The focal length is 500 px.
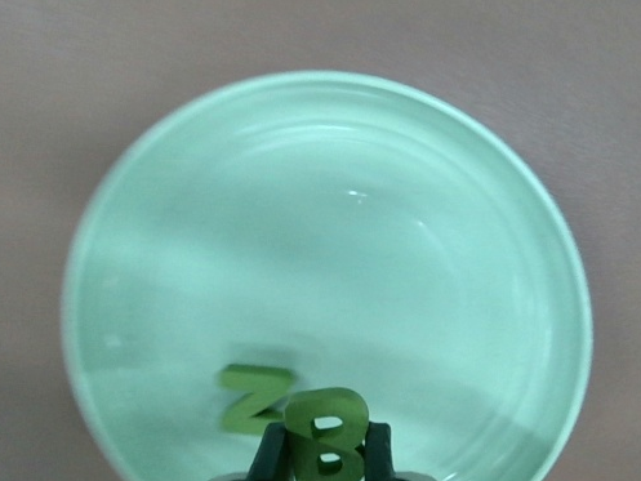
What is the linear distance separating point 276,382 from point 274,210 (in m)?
0.07

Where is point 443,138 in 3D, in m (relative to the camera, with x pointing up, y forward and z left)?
(0.037, 0.182, -0.045)

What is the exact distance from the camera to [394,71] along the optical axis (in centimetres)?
19.3

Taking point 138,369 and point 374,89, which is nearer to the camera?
point 374,89

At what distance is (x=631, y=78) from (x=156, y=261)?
7.81 inches

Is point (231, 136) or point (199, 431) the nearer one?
point (231, 136)

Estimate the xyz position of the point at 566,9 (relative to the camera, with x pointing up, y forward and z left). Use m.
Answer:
(0.085, 0.181, -0.091)

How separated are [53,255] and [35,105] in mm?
63

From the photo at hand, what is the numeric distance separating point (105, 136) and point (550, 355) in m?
0.20

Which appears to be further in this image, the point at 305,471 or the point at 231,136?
the point at 231,136

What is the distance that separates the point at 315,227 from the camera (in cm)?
20.2

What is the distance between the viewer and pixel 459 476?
0.20 metres

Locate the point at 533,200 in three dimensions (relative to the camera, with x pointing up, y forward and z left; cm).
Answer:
(1.4, 17.5, -7.7)

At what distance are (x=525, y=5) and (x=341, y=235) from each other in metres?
0.11

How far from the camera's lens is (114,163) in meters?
0.21

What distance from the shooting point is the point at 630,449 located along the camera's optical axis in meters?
0.20

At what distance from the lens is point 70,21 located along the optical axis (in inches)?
8.25

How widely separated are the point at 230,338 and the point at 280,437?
7.6 centimetres

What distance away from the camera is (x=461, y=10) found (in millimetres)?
187

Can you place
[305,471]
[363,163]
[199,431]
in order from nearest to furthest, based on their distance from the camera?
[305,471], [363,163], [199,431]

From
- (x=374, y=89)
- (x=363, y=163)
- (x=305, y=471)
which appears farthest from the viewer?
(x=363, y=163)

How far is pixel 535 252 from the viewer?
0.18m

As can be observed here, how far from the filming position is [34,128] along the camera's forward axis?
0.22m
